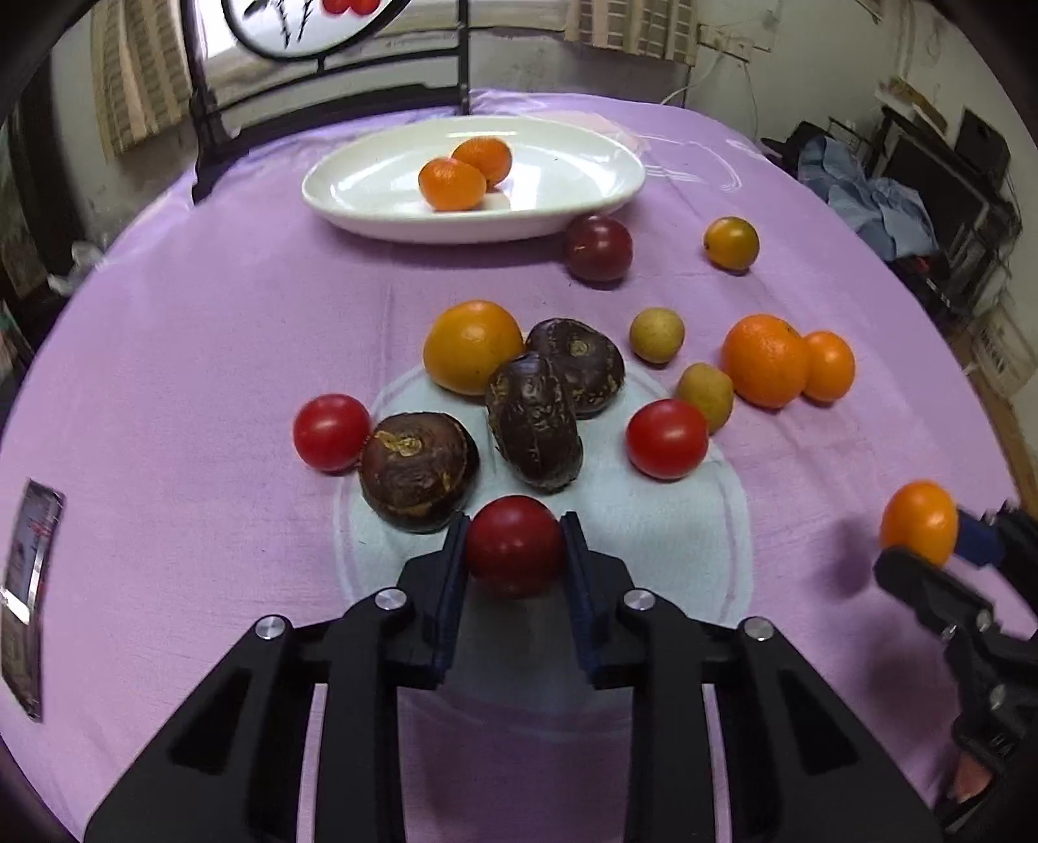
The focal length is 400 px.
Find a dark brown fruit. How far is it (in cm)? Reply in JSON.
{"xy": [420, 460], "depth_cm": 12.3}
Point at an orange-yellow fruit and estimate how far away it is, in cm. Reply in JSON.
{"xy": [762, 352], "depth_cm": 14.6}
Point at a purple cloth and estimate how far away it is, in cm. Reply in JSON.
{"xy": [225, 311], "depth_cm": 19.3}
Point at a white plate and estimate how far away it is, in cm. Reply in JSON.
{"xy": [567, 171], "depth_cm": 28.6}
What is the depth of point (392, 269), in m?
0.21
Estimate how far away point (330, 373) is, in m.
0.17
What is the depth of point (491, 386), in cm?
12.7
